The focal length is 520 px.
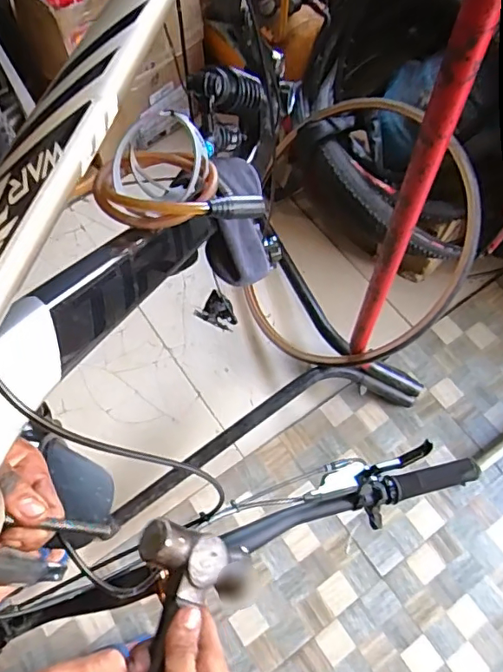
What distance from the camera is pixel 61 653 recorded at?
108.8 cm

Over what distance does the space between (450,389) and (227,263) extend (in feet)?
3.045

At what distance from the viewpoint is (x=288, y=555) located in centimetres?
118.4

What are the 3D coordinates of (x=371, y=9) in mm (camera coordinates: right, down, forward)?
(309, -837, 1334)

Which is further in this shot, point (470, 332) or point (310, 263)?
point (310, 263)

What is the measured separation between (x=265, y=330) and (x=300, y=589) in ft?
2.081

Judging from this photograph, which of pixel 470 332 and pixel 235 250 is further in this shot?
pixel 470 332

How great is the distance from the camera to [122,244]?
0.441 m

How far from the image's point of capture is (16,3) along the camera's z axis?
128.4 centimetres

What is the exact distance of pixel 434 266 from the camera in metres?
1.472

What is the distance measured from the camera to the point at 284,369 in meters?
1.326

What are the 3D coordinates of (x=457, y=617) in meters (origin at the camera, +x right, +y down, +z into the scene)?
(0.445, 0.608, 1.123)

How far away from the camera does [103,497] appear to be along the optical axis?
0.486m

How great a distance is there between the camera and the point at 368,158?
1.281m

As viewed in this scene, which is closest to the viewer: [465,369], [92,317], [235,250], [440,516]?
[92,317]

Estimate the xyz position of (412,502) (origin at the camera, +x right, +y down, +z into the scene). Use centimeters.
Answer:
(38.4, 39.7, 124.0)

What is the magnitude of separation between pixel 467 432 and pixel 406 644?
0.499m

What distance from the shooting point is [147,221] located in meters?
0.454

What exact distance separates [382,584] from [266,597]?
26.0cm

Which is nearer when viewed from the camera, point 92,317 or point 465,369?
point 92,317

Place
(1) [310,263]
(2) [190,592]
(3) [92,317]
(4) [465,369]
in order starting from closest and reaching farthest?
(3) [92,317] → (2) [190,592] → (4) [465,369] → (1) [310,263]

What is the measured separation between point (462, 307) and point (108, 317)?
1281 millimetres

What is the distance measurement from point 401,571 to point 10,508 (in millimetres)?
1068
